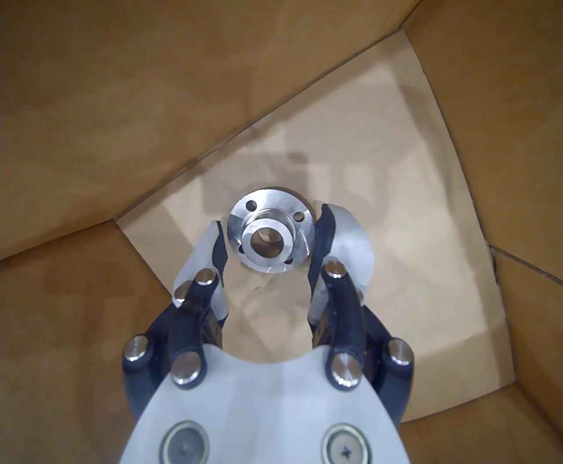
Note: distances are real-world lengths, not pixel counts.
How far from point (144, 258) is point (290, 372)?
5.53 inches

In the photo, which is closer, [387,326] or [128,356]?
[128,356]

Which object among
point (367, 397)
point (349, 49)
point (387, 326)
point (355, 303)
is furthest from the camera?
point (387, 326)

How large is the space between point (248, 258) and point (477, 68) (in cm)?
15.0

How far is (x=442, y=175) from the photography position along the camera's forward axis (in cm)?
12.0

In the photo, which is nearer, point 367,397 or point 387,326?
point 367,397

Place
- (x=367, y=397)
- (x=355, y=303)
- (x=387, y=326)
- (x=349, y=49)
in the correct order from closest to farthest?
(x=367, y=397) → (x=355, y=303) → (x=349, y=49) → (x=387, y=326)

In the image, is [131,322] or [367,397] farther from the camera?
[131,322]

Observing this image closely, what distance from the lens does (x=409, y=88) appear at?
10.9 cm

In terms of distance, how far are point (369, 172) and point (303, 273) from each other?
0.079 metres

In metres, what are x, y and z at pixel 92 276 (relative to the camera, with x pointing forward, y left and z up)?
(0.115, 0.102, -0.030)

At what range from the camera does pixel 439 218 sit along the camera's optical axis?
0.415 ft

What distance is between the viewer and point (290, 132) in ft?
0.399

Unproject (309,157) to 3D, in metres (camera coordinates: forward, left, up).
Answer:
(0.125, -0.022, 0.040)

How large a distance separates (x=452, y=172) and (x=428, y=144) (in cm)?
2.3

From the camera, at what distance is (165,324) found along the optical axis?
7.5 centimetres

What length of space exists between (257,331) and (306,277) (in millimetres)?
63

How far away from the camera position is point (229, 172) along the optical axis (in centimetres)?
13.1

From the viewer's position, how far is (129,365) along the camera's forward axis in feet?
0.205

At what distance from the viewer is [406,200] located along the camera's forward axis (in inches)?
4.95

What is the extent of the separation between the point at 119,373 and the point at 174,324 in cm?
7.0

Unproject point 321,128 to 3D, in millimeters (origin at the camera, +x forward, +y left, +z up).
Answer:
(119, -29, 55)

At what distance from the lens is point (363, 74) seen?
0.110 m
